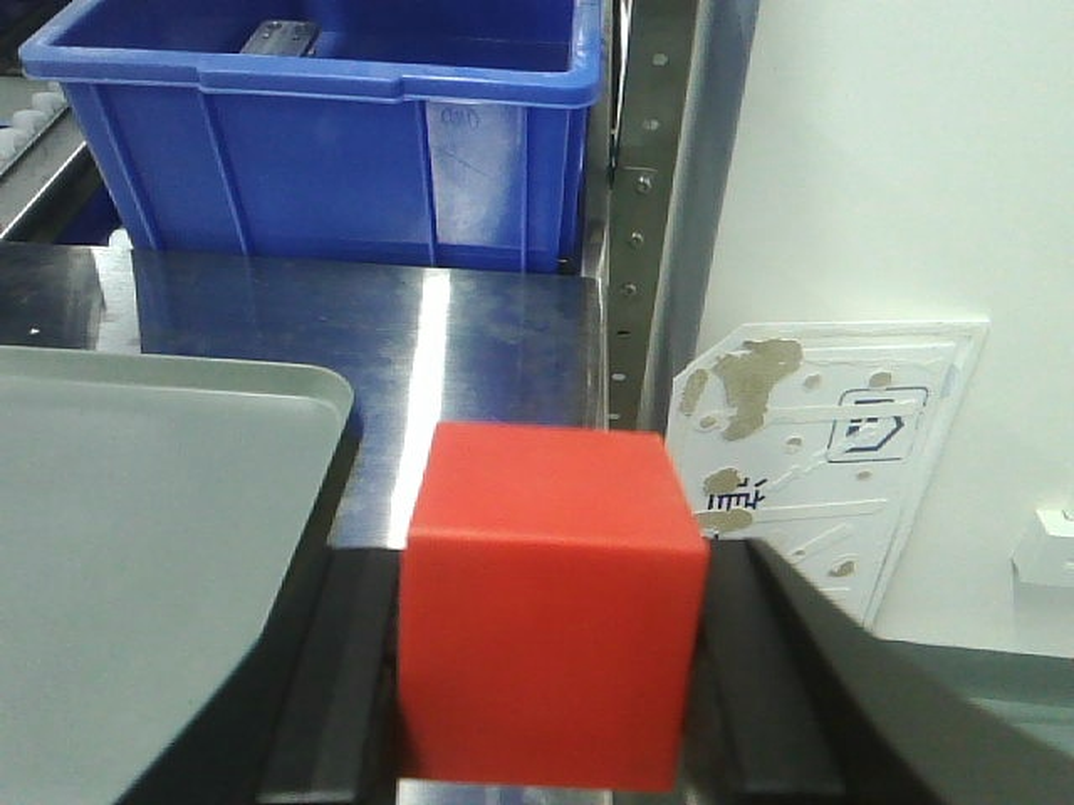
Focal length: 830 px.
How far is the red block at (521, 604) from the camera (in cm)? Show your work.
Physical span ≈ 3.3 cm
Edge pixels: (400, 598), (700, 615)
Span in the image = √((700 - 400)² + (615 - 598)²) = 300 px
Distance from the camera = focal length · physical span / span in the image = 830 · 3.3 / 300 = 9.1 cm
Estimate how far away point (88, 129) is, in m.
0.538
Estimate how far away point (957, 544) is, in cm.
100.9
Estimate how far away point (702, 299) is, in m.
0.839
